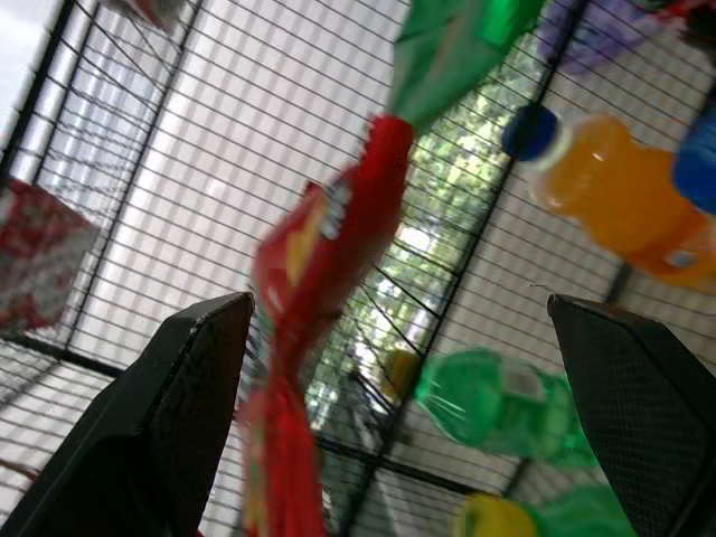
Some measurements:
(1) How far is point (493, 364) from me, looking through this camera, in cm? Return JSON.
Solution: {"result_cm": 26.6}
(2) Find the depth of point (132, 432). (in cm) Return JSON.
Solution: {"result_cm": 5.7}
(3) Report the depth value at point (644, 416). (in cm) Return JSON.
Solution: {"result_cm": 6.8}
